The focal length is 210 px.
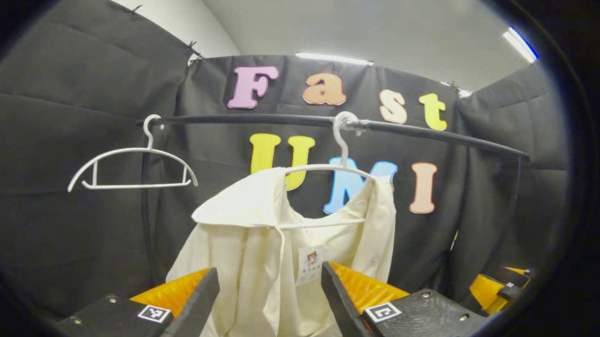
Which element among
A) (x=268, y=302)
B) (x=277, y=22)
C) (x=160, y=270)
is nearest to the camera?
(x=268, y=302)

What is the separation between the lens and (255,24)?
177.8cm

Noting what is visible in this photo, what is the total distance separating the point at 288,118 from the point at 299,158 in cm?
71.2

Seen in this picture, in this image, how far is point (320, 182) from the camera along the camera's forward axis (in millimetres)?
1032

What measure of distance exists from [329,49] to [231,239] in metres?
2.836

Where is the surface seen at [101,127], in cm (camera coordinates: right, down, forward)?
(-90.9, -22.4, 56.9)

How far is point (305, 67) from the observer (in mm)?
1145

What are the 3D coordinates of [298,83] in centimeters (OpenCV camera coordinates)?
(0.7, -58.5, 113.1)

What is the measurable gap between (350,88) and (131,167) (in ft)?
4.453

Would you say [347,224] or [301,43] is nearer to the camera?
[347,224]

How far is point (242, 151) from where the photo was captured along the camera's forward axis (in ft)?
3.479

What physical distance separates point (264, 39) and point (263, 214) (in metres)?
2.797

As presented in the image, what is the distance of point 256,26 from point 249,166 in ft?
6.950

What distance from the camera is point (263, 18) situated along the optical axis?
65.76 inches

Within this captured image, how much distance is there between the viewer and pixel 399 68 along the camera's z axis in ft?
7.584

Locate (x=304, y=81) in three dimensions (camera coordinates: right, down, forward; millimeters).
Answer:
(47, -605, 1133)

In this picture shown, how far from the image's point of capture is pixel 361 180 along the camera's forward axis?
0.992 meters

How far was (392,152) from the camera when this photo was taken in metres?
1.007

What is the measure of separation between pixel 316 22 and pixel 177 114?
1.931 meters

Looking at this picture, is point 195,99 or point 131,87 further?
point 195,99

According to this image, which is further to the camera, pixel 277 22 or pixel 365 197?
pixel 277 22

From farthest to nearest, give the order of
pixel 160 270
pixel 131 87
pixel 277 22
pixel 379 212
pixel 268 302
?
pixel 277 22
pixel 160 270
pixel 131 87
pixel 379 212
pixel 268 302

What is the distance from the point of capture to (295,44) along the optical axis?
2215mm
